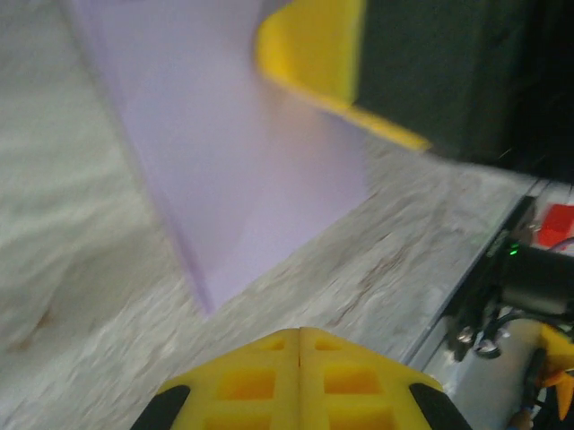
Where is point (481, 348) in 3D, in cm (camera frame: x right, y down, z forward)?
(16.3, 11.4, 29.9)

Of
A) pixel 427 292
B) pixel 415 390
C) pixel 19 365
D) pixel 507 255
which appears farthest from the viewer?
pixel 507 255

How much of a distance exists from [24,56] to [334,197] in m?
0.117

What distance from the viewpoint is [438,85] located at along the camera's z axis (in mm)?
90

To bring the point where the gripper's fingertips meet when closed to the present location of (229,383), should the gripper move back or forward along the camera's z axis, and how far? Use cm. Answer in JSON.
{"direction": "back", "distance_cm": 2.3}

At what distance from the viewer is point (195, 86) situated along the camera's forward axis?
0.340 feet

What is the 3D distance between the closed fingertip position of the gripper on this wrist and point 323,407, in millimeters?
36

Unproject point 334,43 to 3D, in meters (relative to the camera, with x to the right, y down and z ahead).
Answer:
(0.011, -0.045, 0.091)

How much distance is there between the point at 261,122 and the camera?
123mm

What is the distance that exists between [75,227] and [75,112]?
1.14 inches

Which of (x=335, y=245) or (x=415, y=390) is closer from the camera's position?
(x=415, y=390)

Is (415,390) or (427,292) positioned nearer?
(415,390)

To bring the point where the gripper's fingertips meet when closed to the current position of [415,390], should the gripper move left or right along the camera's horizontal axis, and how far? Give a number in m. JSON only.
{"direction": "right", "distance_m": 0.020}

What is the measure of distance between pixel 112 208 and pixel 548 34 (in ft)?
0.405

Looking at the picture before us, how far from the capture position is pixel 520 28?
9.1cm

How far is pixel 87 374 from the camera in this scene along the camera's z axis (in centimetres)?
9.9

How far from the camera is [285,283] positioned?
0.148m

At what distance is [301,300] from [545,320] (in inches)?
10.71

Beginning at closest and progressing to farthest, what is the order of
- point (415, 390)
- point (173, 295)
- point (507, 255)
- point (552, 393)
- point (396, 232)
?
point (415, 390), point (173, 295), point (396, 232), point (507, 255), point (552, 393)

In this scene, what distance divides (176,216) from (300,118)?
0.197ft

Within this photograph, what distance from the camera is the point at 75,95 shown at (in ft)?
0.275

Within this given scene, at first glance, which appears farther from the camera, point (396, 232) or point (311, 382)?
point (396, 232)

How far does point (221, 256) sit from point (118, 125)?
53mm

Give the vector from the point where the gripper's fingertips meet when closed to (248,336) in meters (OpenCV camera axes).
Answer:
(-0.018, 0.013, 0.047)

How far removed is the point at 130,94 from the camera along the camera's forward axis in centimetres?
9.2

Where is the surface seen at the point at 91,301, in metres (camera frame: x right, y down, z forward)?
(-0.055, 0.024, 0.096)

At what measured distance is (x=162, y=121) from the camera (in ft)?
0.327
